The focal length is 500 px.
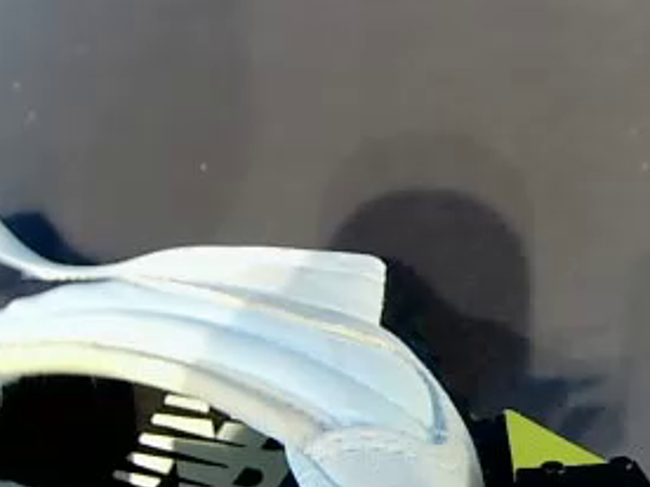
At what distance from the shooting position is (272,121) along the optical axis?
0.552 feet

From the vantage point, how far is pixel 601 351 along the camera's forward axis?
0.145 m

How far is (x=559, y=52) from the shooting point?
0.147 metres

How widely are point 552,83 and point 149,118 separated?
5.81 inches

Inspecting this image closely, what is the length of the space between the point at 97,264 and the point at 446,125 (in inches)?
5.61

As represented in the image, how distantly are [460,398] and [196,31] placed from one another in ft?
0.539

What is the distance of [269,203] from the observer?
0.169 metres

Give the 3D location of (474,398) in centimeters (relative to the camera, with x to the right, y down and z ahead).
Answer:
(4.8, 5.3, 15.5)

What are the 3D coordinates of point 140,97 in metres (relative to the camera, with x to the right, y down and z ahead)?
(-0.075, -0.055, 0.180)

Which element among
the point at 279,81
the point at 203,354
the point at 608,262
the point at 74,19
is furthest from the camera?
the point at 74,19

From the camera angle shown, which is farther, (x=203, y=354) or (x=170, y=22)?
(x=170, y=22)

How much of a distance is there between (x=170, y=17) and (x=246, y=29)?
0.118ft

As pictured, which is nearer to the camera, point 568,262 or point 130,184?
point 568,262

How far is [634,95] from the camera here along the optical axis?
5.57 inches

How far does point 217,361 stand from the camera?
3.09 inches

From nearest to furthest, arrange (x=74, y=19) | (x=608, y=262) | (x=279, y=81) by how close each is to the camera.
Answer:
(x=608, y=262) < (x=279, y=81) < (x=74, y=19)

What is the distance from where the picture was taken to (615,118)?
14.3 centimetres

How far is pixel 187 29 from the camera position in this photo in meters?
0.176

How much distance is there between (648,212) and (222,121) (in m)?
0.153

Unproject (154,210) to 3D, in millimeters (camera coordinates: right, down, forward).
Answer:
(-65, -12, 178)

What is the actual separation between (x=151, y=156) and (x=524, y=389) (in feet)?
0.516

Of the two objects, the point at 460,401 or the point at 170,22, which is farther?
the point at 170,22

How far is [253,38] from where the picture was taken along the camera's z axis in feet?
0.558
